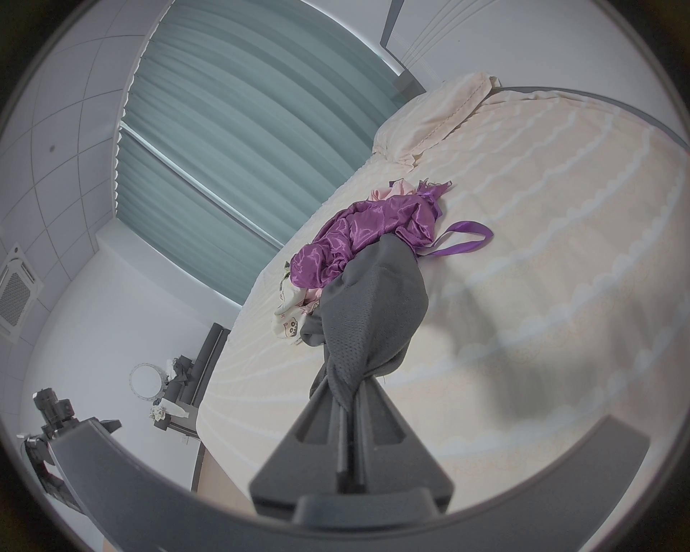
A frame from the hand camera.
Looking at this photo, what's the depth of the surface at (222, 169)?
Answer: approximately 1.36 m
Is the surface at (308, 136) less than 0.57 m from the camera?
Answer: no
camera to the surface at (290, 211) distance pls
Answer: approximately 1.66 m
Need the closer of the surface at (298, 180) and the surface at (302, 330) to the camera.
Answer: the surface at (302, 330)
What distance is the surface at (487, 363) from the camera at?
Answer: approximately 0.13 m
Estimate the camera's range to the surface at (334, 150).
Answer: approximately 1.27 m
